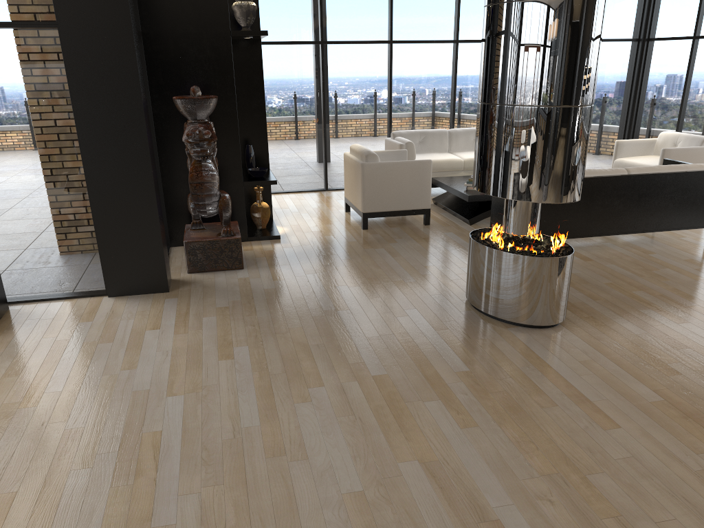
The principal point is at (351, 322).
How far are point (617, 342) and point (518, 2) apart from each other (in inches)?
88.1

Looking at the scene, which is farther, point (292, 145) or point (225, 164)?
point (292, 145)

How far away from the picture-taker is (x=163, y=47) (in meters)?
5.68

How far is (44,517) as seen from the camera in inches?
101

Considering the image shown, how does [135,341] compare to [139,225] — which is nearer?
[135,341]

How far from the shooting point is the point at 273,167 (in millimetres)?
8879

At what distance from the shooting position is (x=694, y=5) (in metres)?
8.66

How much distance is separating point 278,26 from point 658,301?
6177 mm

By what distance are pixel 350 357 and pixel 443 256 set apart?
93.5 inches

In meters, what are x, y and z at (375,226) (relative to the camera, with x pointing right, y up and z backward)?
(0.27, 1.11, -7.08)

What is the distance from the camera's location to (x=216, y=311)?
15.4 ft

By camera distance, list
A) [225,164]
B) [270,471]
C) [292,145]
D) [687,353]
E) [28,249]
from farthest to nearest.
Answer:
[292,145]
[225,164]
[28,249]
[687,353]
[270,471]

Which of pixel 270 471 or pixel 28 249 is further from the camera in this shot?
pixel 28 249

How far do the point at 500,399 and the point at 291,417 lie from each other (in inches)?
46.0

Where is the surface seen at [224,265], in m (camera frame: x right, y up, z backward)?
(-1.18, 0.53, -5.59)

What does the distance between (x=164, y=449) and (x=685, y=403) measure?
278 centimetres

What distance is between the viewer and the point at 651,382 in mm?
3551

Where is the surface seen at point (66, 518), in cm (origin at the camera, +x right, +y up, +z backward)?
(-120, -82, -255)

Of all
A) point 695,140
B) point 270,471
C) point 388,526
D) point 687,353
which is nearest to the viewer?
point 388,526

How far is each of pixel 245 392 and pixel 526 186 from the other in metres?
2.22

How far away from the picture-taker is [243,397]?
3.46 metres

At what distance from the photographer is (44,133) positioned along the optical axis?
4542 mm

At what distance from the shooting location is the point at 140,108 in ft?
14.9
